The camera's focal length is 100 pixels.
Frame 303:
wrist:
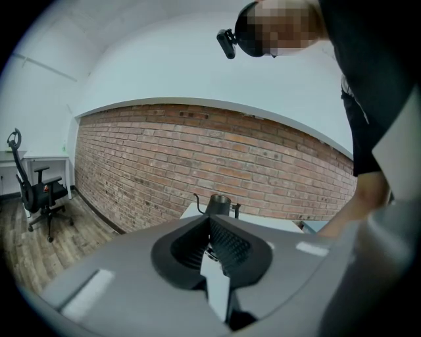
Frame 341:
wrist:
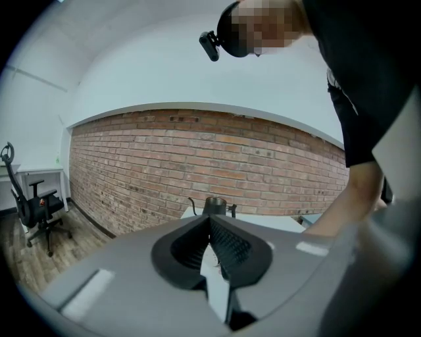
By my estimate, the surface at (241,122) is 0.630 meters from the camera.
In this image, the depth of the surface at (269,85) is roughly 0.466 meters.
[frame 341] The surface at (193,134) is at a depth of 0.658 meters.
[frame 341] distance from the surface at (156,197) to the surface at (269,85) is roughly 1.104 meters
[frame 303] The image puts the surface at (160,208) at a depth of 0.726 meters.
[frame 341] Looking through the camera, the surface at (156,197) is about 0.693 meters away.
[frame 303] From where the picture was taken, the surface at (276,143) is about 0.602 meters away.
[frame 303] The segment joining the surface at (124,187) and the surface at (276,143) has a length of 1.323 meters.
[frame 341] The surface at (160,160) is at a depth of 0.681 meters.
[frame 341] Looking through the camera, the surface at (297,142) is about 0.603 meters away.
